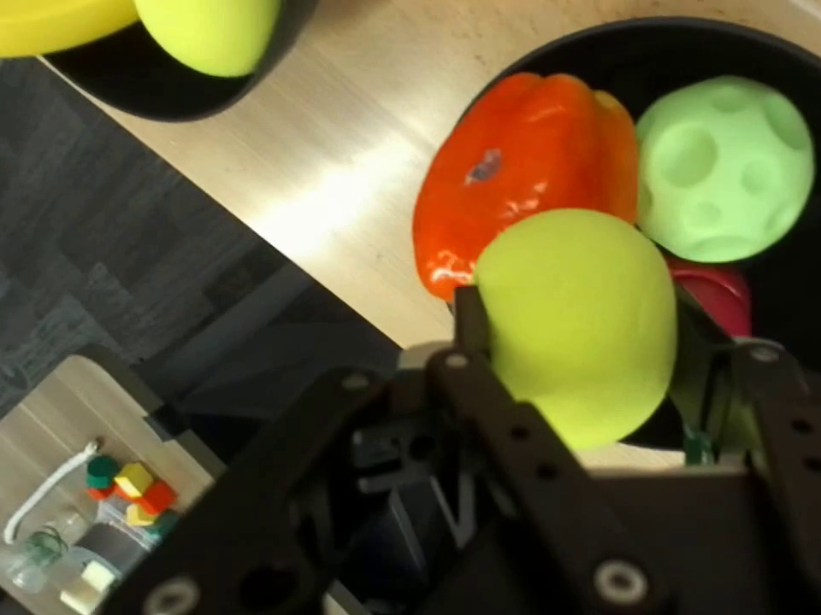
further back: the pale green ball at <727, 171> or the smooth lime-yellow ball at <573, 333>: pale green ball
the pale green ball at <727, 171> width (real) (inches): 2.1
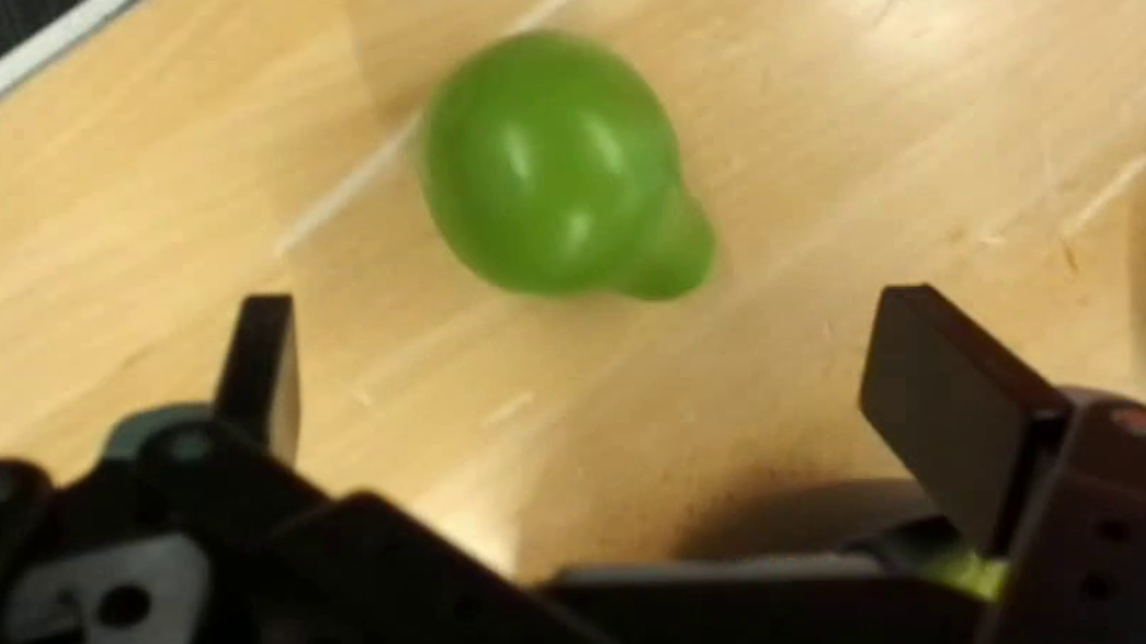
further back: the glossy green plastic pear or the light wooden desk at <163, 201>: light wooden desk
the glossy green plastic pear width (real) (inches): 2.4
